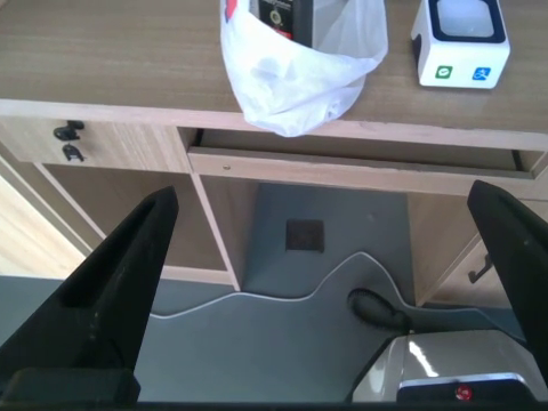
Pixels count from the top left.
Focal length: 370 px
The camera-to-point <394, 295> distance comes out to 105 centimeters.
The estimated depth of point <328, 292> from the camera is 106 centimeters.
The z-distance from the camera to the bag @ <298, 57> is 37 centimeters.
